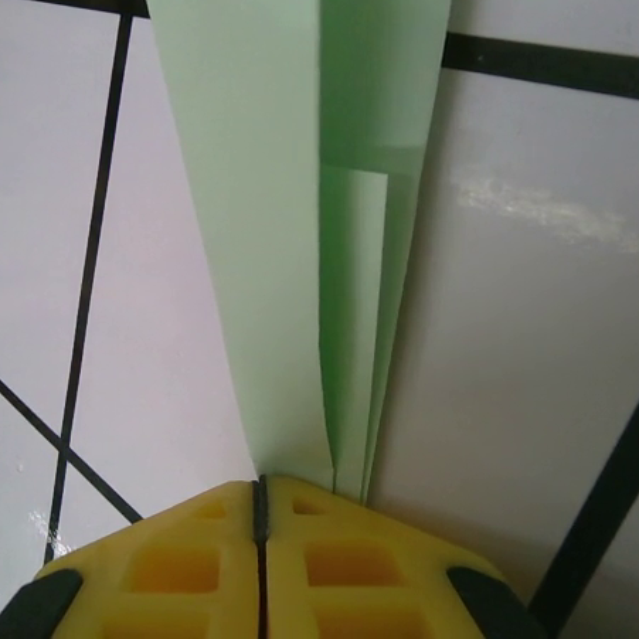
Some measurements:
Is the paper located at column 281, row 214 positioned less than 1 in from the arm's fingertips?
nope
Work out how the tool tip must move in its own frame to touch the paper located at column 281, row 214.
0.1 in right, 1.9 in up, 0.3 in forward
